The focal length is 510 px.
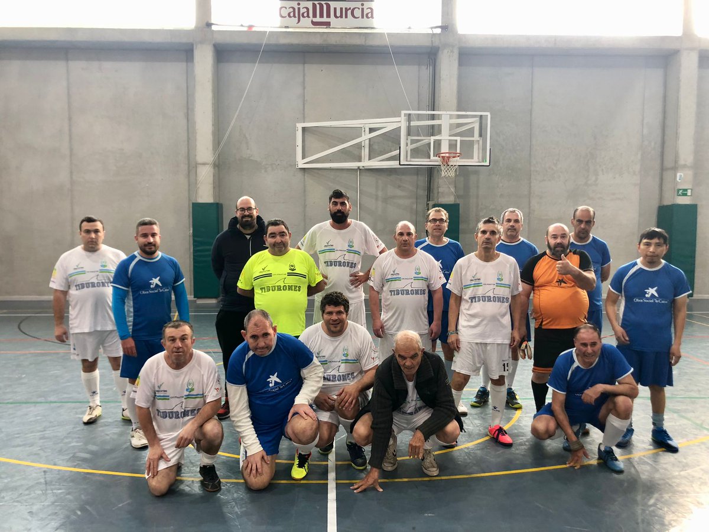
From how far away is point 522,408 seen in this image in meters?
5.58

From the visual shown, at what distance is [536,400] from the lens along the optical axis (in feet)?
16.3

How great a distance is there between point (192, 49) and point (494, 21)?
278 inches

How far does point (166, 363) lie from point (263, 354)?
0.75 m

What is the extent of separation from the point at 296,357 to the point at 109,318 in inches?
91.7

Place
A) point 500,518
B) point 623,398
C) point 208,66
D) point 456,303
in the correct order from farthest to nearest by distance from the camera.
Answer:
point 208,66, point 456,303, point 623,398, point 500,518

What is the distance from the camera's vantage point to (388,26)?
11836 millimetres

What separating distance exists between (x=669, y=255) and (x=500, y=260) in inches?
374

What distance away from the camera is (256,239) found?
5332mm

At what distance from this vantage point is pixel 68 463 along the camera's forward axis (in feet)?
14.1

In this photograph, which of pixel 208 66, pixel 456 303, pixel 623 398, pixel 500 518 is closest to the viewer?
pixel 500 518

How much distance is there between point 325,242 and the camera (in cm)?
538

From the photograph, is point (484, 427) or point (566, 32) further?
point (566, 32)

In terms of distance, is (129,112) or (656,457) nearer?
(656,457)

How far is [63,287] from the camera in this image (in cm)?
521

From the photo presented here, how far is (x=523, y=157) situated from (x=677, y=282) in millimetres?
8196

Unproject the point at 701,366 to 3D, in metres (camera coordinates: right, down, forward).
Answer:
(4.88, 1.42, 7.16)

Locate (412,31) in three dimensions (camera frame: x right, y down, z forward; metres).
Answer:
(1.34, -5.38, 11.70)

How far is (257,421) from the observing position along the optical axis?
4.11m

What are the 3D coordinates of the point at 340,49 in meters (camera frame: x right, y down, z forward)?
(-0.33, -4.96, 11.70)

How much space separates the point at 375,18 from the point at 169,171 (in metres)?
5.88

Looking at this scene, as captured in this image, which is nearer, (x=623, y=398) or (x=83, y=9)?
(x=623, y=398)

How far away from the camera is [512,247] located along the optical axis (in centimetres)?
560
